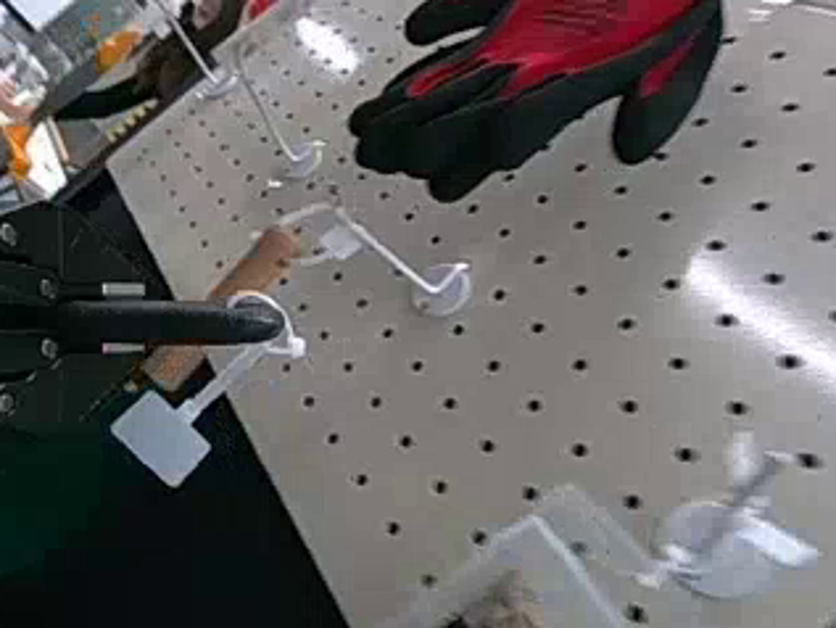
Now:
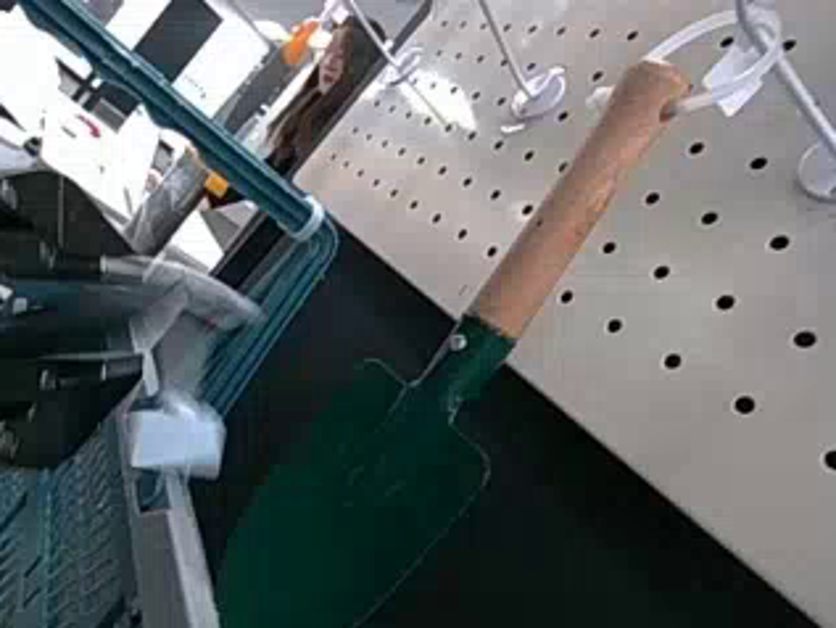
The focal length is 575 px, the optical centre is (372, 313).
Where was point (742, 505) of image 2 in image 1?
[311, 500]
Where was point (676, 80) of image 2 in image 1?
[286, 245]
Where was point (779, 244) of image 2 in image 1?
[387, 334]
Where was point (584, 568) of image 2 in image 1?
[232, 529]
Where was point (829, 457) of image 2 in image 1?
[362, 477]
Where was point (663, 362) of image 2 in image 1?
[303, 400]
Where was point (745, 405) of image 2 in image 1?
[336, 437]
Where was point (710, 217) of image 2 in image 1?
[365, 301]
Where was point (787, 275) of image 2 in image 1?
[383, 357]
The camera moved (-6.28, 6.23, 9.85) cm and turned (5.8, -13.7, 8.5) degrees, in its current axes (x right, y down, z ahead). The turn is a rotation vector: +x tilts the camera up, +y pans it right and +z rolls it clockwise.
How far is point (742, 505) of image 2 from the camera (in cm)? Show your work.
Same point in image 1: (311, 500)
Lens distortion: small
With the camera's turn undone = (311, 500) rotated by (-5.8, 13.7, -8.5) degrees = (484, 566)
Shift in x = 484 − 742 = -258 px
Pixels from centre = 484 − 372 = 112 px
Depth = (focal length × move right − pixels from centre × move ahead) ÷ shift = (575 × (-6.28) − 112 × 9.85) ÷ (-258) = (-3611 − 1103.2) ÷ (-258) = -4714.2 ÷ (-258) = 18.3 cm
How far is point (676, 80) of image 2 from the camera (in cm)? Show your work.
Same point in image 1: (286, 245)
Lens distortion: small
With the camera's turn undone = (286, 245) rotated by (-5.8, 13.7, -8.5) degrees = (419, 307)
Shift in x = 419 − 676 = -257 px
Pixels from centre = 419 − 372 = 47 px
Depth = (focal length × move right − pixels from centre × move ahead) ÷ shift = (575 × (-6.28) − 47 × 9.85) ÷ (-257) = (-3611 − 462.95) ÷ (-257) = -4073.95 ÷ (-257) = 15.9 cm
